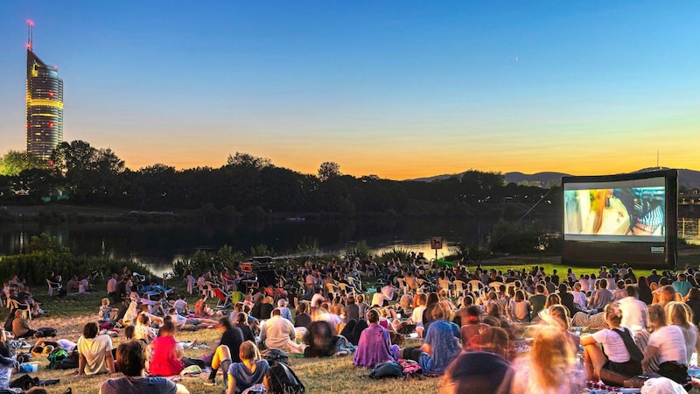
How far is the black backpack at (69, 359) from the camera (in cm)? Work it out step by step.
Edges: (76, 349), (58, 368)
True span ~ 36.5 cm
Apparent span = sqrt((76 - 58)**2 + (368 - 349)**2) = 26 px
Focal length ~ 580 px
Distance = focal length * true span / apparent span = 580 * 36.5 / 26 = 814.2 cm
